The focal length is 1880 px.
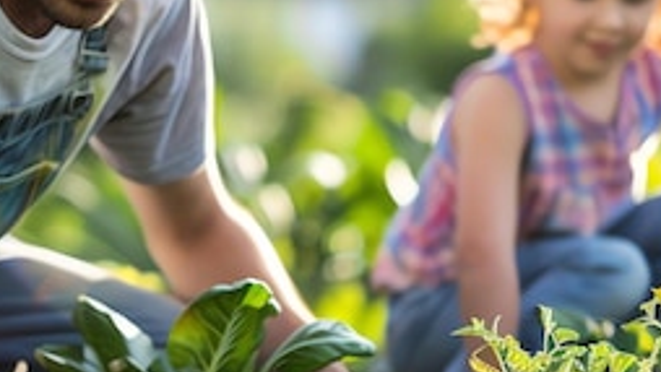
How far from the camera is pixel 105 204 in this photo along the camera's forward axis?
490cm

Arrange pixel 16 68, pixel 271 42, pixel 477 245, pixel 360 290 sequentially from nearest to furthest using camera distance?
pixel 16 68, pixel 477 245, pixel 360 290, pixel 271 42

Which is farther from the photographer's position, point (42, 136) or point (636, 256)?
point (636, 256)

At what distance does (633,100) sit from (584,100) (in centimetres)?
14

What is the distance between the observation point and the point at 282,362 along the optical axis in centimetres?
230

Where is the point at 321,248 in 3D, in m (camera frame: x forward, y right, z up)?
(4.74, -0.02, -0.16)

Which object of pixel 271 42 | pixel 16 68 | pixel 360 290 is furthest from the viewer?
pixel 271 42

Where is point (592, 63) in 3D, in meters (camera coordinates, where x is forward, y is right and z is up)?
(3.54, 0.49, 0.23)

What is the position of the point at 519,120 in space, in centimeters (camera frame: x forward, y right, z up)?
(352, 35, 12)

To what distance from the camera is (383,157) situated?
5033mm

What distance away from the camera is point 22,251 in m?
3.07

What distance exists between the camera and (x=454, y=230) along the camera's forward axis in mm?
3641

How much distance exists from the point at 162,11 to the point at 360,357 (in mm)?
663

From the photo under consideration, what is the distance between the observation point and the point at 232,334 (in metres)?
2.29

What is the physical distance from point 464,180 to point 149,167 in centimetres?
76

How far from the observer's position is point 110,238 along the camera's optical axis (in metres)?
4.73

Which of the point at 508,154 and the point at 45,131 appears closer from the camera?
the point at 45,131

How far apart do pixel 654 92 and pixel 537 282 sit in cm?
51

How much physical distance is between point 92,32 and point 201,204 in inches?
15.7

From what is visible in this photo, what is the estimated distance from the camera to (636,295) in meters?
3.39

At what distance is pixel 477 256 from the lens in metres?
3.31

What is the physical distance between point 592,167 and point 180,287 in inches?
42.4
